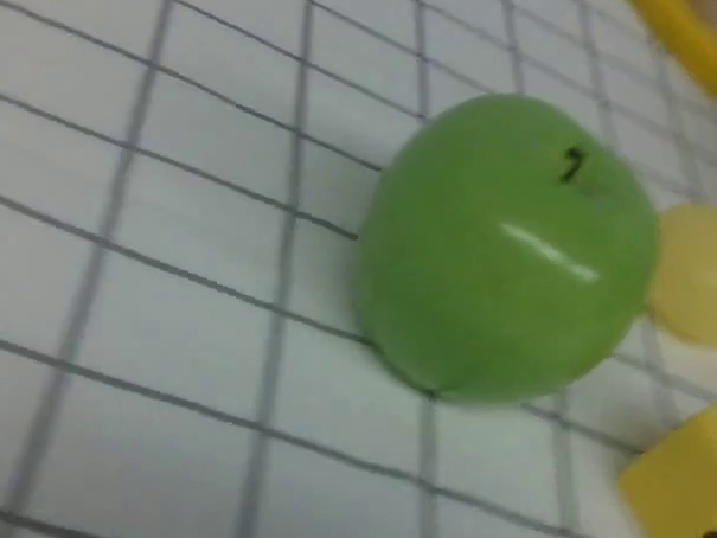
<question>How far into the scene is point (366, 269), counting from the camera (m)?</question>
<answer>Approximately 0.281 m.</answer>
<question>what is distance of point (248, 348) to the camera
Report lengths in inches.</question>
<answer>Estimated at 10.6 in.</answer>
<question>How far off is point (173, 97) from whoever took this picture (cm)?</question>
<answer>It's roughly 32.0 cm from the lens.</answer>
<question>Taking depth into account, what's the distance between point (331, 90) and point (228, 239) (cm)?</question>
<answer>9.4 cm</answer>
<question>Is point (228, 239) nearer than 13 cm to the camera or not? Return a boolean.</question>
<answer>false</answer>
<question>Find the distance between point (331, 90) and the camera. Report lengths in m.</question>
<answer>The camera is 0.365 m from point (331, 90).</answer>
